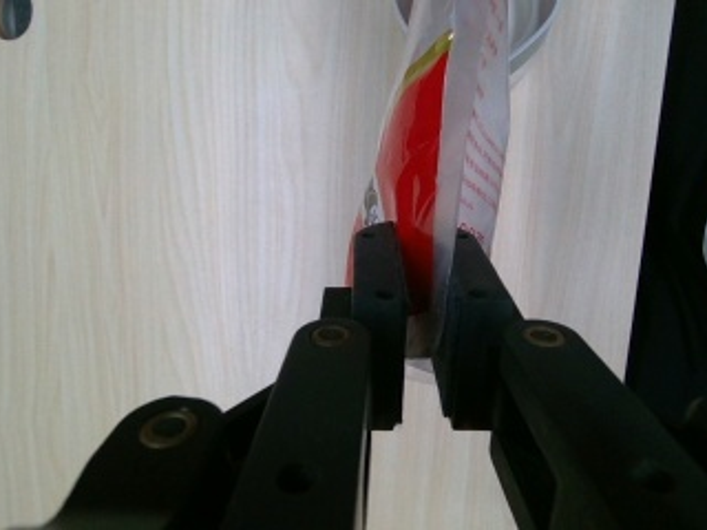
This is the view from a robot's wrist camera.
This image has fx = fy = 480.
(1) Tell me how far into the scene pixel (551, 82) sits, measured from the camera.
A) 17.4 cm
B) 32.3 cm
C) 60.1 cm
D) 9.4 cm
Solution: B)
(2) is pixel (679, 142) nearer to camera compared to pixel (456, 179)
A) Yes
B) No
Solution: B)
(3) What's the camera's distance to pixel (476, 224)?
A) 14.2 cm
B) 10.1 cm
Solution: A)
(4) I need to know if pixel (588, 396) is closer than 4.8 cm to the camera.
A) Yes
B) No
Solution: B)
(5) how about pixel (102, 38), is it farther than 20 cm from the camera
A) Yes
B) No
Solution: A)
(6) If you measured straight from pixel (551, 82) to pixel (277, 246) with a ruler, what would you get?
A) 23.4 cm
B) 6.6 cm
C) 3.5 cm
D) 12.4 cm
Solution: A)
